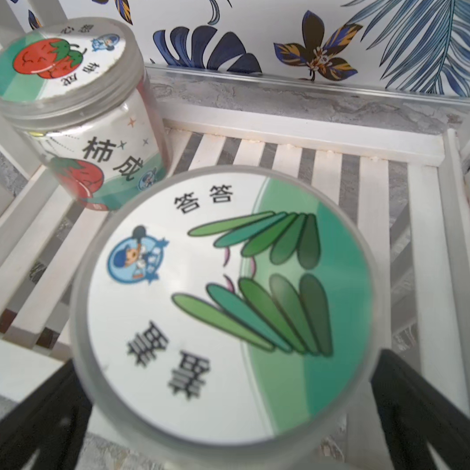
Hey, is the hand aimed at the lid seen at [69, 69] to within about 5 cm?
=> no
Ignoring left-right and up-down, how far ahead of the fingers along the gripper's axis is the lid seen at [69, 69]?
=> roughly 10.3 cm
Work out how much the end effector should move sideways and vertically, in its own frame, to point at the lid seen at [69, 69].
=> 8.9 cm left, then 7.5 cm up
